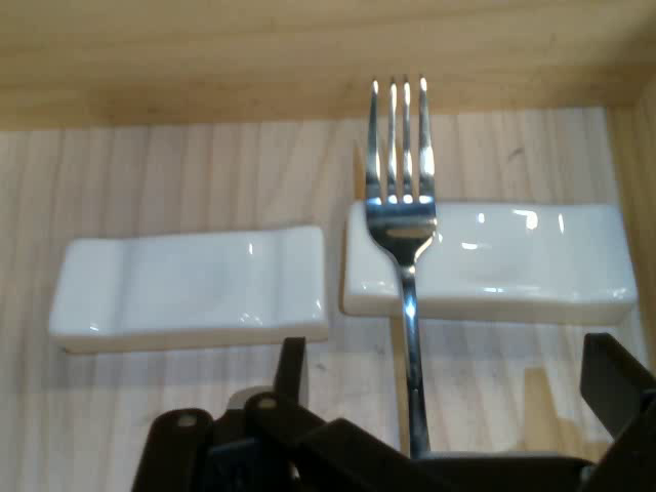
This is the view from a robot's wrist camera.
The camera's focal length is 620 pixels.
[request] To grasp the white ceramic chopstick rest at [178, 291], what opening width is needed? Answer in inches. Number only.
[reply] 1.7
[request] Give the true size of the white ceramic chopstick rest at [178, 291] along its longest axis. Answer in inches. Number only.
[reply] 4.1
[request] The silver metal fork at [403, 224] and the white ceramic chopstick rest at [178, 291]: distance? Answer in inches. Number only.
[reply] 3.5
